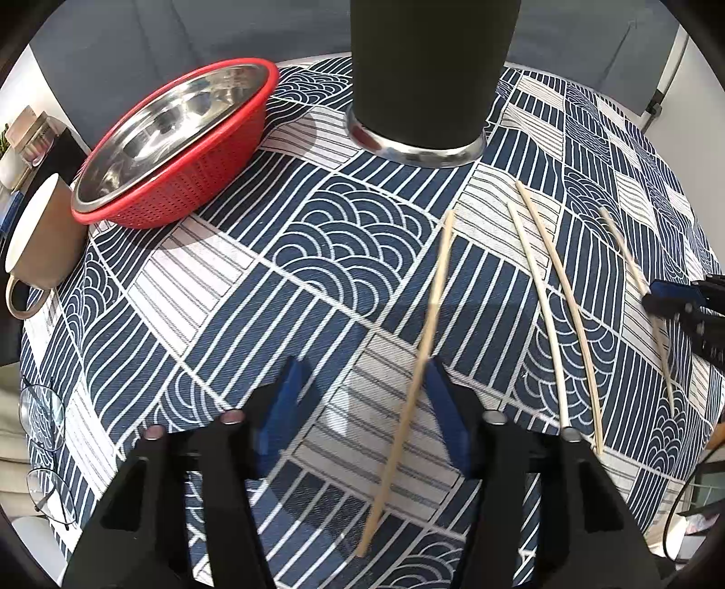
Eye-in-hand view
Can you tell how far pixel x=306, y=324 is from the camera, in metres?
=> 0.13 m.
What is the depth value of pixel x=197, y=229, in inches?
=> 6 in.
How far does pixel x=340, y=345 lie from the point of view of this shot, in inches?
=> 5 in.
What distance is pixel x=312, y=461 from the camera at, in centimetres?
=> 11 cm.
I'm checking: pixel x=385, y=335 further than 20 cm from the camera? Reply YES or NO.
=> NO.
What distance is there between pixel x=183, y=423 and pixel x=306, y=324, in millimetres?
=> 87 mm.
